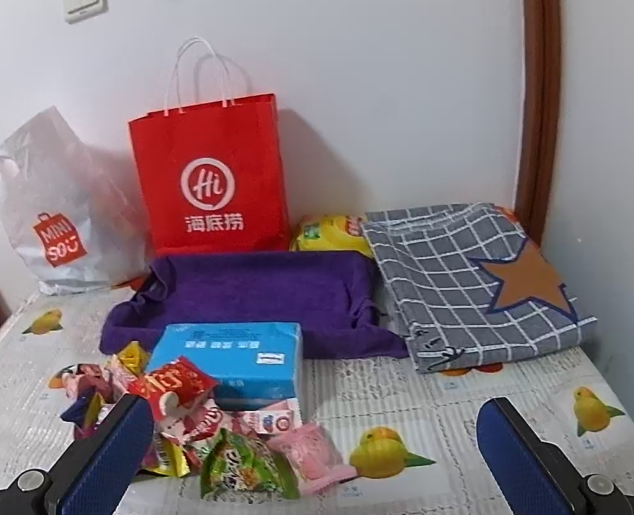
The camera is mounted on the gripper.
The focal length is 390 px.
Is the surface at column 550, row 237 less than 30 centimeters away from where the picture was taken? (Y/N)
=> N
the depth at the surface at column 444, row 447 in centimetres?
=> 32.3 centimeters
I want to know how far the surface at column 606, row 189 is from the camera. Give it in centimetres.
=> 48.2 centimeters
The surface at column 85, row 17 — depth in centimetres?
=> 52.0 centimeters
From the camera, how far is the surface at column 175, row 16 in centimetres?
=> 54.5 centimeters
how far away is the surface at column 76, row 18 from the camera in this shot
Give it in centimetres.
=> 51.7 centimeters
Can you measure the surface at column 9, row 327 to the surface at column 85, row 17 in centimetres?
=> 56.4 centimeters
